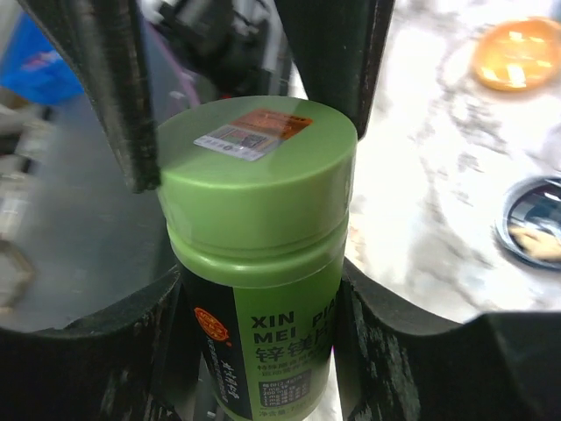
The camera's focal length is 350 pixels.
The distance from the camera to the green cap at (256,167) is 6.8 centimeters.
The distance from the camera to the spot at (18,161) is 65.4 centimeters.
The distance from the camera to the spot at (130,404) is 6.9 centimeters.
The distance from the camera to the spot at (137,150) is 6.4 centimeters.
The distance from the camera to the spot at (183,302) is 10.3 centimeters.
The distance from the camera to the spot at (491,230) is 28.8 centimeters.
